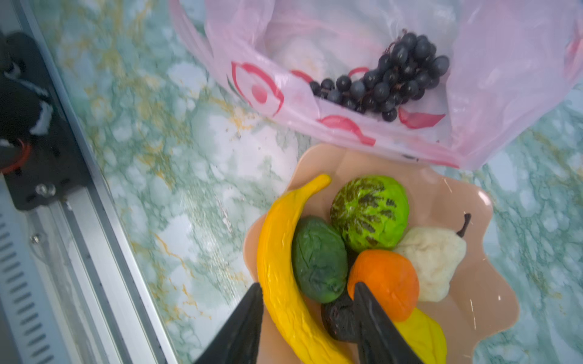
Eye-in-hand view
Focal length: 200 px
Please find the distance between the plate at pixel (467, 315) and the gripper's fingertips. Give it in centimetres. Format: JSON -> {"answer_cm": 22.3}
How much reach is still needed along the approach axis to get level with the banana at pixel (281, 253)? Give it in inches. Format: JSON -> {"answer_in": 2.6}
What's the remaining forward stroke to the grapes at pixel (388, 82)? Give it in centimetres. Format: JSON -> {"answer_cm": 20.6}
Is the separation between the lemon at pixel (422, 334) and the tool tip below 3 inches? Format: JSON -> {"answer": false}
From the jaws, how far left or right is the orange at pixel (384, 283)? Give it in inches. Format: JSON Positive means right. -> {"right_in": 2.4}
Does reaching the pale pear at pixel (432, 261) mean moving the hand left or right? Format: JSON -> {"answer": "right"}
